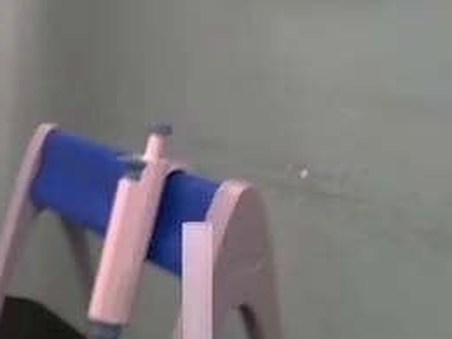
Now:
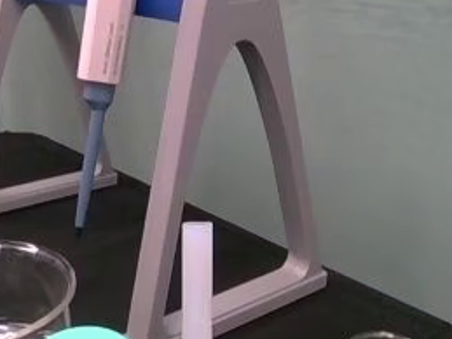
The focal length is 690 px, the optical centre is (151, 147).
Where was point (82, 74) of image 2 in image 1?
[94, 311]
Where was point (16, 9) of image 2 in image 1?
[33, 211]
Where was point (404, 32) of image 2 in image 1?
[390, 245]
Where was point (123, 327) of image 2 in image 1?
out of view
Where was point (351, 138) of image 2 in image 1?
[338, 335]
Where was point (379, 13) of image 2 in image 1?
[368, 223]
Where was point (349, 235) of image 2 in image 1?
out of view
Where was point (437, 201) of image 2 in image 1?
out of view
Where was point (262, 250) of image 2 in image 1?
out of view
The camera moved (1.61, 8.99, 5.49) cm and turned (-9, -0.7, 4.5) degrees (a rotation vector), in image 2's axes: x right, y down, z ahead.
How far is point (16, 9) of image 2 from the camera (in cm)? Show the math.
Same point in image 1: (33, 211)
Lens distortion: small
Corrected for the turn = (33, 211) rotated by (9, 0.7, -4.5) degrees = (43, 111)
Disparity in y = 111 - 9 = 102 px
Pixels from centre = 111 - 147 = -36 px
Depth = (focal length · move down - pixels from centre · move ahead) / disparity = (690 · 8.99 - (-36) · 5.49) / 102 = (6203.1 - (-197.64)) / 102 = 6400.74 / 102 = 62.8 cm
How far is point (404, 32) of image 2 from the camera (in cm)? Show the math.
Same point in image 1: (390, 245)
Lens distortion: small
Corrected for the turn = (390, 245) rotated by (9, 0.7, -4.5) degrees = (400, 117)
Disparity in y = 117 - 32 = 85 px
Pixels from centre = 117 - 147 = -30 px
Depth = (focal length · move down - pixels from centre · move ahead) / disparity = (690 · 8.99 - (-30) · 5.49) / 85 = (6203.1 - (-164.7)) / 85 = 6367.8 / 85 = 74.9 cm
